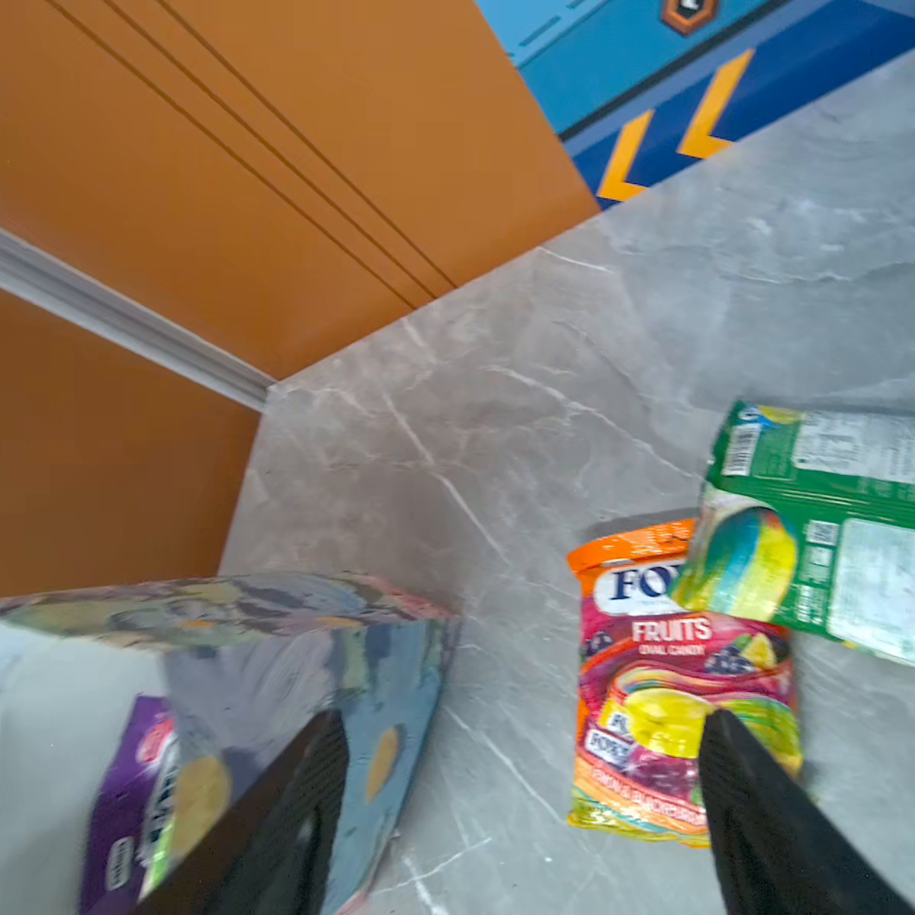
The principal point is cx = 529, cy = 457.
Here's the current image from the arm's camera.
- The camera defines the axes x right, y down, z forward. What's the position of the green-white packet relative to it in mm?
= (176, 39, 255)
